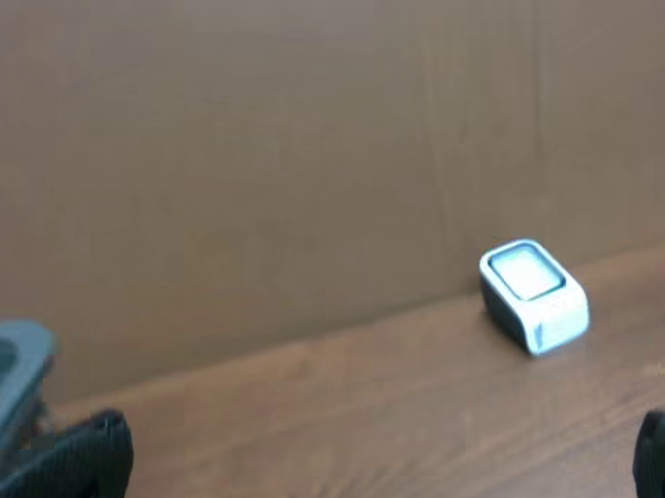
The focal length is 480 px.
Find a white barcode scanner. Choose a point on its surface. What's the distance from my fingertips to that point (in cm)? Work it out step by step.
Where the fingertips would meet: at (371, 437), depth ≈ 9.5 cm
White barcode scanner: at (532, 294), depth ≈ 57.3 cm
Forward = object depth − fingertip depth = 57.3 − 9.5 = 47.8 cm
Right of the fingertips ≈ 18.7 cm
Down from the fingertips ≈ -0.1 cm
Total distance = √(forward² + right² + down²) = √(47.8² + 18.7² + (-0.1)²) = 51.3 cm
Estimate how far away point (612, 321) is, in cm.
60.1
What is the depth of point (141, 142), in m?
0.564
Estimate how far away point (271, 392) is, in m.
0.616
